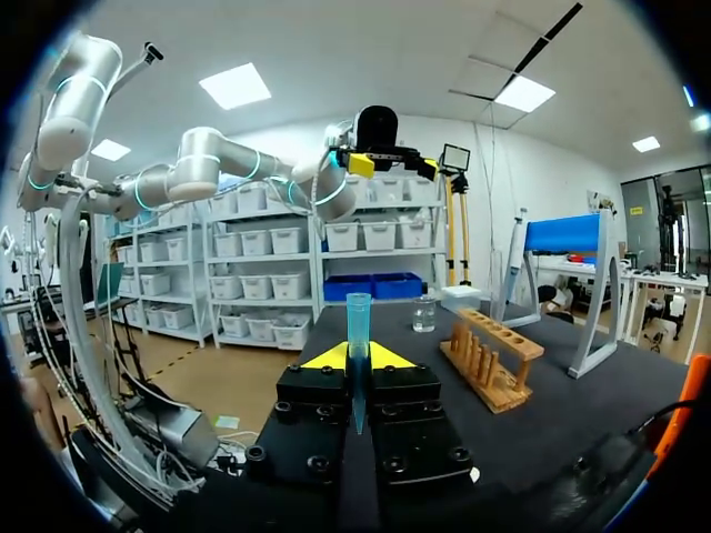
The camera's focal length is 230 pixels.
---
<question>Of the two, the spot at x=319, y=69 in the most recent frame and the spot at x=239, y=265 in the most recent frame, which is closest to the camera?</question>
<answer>spot at x=319, y=69 in the most recent frame</answer>
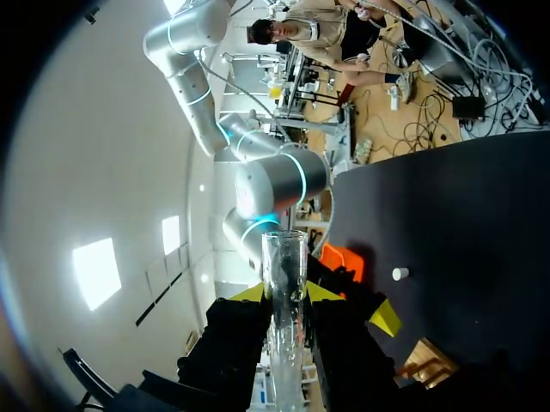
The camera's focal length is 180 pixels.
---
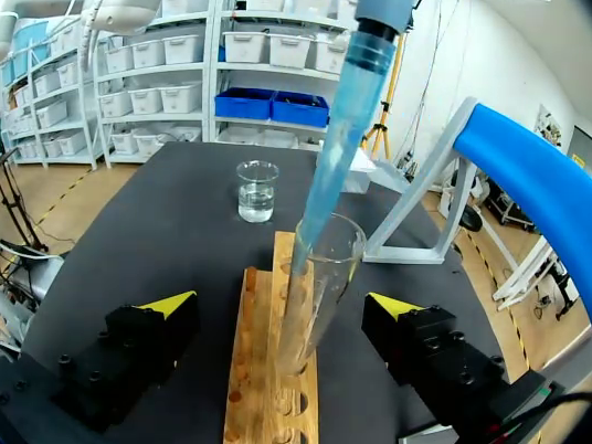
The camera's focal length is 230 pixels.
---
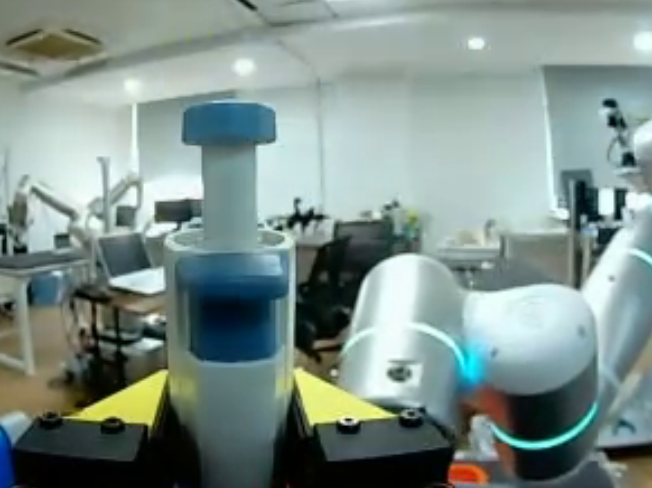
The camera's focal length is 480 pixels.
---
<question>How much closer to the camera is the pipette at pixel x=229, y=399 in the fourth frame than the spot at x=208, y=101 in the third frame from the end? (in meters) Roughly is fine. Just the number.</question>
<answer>0.3</answer>
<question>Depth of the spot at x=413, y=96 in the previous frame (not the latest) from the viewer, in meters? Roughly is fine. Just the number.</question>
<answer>1.9</answer>
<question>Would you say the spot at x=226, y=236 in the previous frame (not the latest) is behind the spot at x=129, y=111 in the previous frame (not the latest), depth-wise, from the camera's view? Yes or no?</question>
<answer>no</answer>
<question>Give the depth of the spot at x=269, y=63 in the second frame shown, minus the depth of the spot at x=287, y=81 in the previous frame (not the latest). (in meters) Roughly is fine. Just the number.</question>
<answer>1.5</answer>
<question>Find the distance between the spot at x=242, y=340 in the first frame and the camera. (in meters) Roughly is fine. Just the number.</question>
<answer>2.1</answer>
